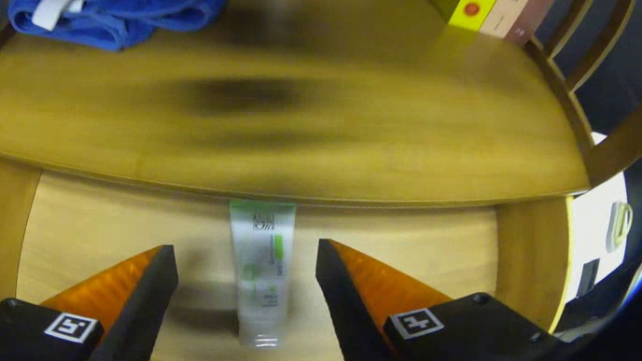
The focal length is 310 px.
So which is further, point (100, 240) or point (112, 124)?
Point (100, 240)
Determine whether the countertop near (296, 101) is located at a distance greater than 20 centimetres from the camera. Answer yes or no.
No
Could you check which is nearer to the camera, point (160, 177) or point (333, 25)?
Point (160, 177)
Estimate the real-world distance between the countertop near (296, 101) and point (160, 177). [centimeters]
Approx. 8.6 centimetres
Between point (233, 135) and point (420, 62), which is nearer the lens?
Point (233, 135)
